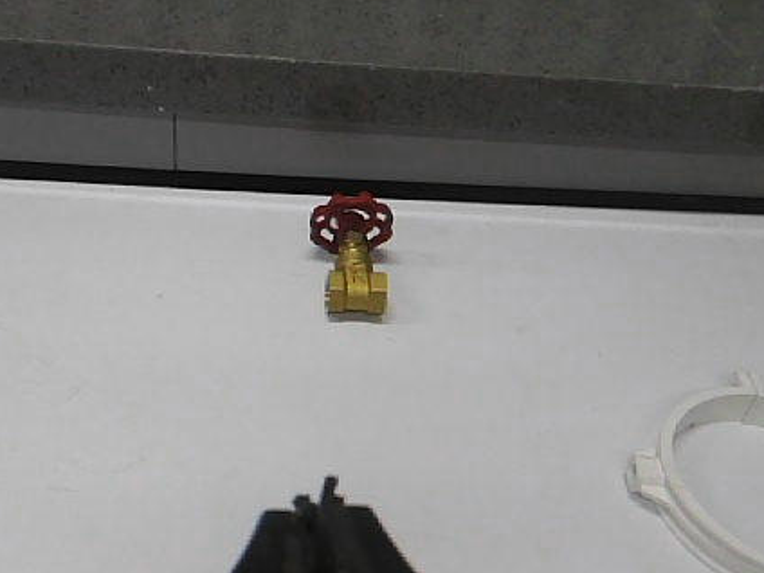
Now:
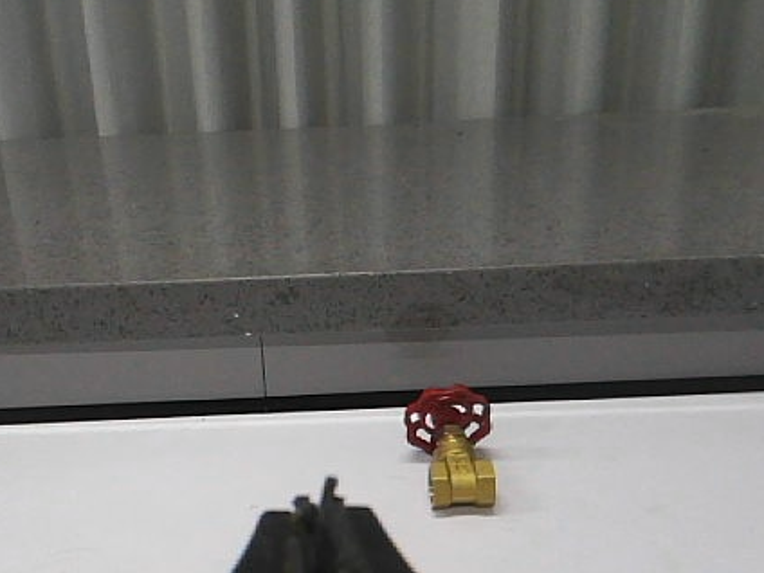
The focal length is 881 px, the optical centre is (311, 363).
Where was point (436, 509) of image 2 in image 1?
[330, 313]
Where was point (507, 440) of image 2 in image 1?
[403, 244]
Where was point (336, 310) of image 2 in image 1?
[253, 94]
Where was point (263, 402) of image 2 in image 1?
[171, 175]
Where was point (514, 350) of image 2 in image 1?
[425, 151]
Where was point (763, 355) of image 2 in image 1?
[653, 178]
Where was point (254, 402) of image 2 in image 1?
[164, 175]
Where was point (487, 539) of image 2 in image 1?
[372, 348]
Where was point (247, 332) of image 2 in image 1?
[160, 107]
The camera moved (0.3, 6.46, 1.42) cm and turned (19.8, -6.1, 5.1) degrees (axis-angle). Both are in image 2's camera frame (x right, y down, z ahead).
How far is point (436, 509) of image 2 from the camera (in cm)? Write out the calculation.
Same point in image 1: (330, 313)
Lens distortion: small
With the camera's turn undone = (330, 313) rotated by (-19.8, 6.1, -5.1) degrees = (437, 620)
Shift in y = 620 - 509 = 111 px
Pixels from centre = 620 - 363 = 257 px
Depth = (focal length · move down - pixels from centre · move ahead) / shift = (881 · 6.46 - 257 · 1.42) / 111 = (5691.26 - 364.94) / 111 = 5326.32 / 111 = 48.0 cm
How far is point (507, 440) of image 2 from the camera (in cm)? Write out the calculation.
Same point in image 1: (403, 244)
Lens distortion: small
With the camera's turn undone = (403, 244) rotated by (-19.8, 6.1, -5.1) degrees = (504, 540)
Shift in y = 540 - 440 = 100 px
Pixels from centre = 540 - 363 = 177 px
Depth = (focal length · move down - pixels from centre · move ahead) / shift = (881 · 6.46 - 177 · 1.42) / 100 = (5691.26 - 251.34) / 100 = 5439.92 / 100 = 54.4 cm
